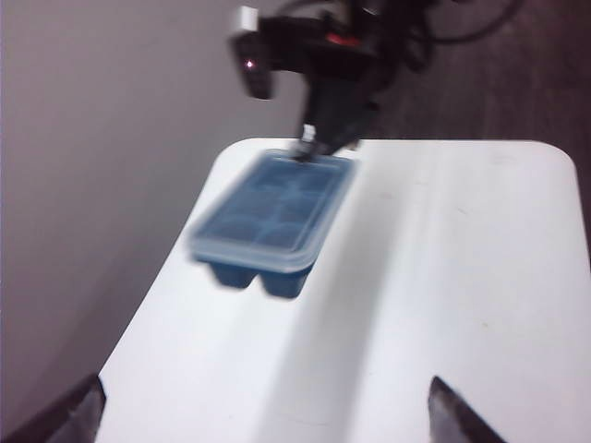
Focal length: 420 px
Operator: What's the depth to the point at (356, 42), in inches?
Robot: The camera is 11 in from the point at (356, 42).
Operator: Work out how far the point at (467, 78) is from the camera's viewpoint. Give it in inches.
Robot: Looks like 74 in.
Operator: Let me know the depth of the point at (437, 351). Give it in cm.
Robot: 36 cm or so.
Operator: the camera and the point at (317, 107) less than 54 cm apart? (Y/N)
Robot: Y
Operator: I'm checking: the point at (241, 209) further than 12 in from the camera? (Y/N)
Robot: N
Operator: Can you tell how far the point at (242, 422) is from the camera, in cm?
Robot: I'd say 35 cm.
